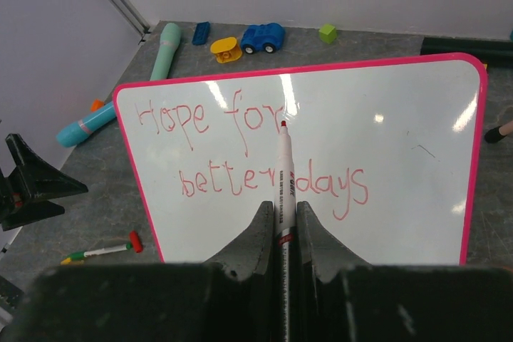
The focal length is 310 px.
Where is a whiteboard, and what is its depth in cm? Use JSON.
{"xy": [383, 115], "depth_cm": 29.3}
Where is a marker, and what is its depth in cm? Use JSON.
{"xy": [286, 244], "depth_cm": 11.5}
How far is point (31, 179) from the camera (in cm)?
43.7
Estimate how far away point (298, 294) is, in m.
0.099
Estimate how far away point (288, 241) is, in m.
0.116
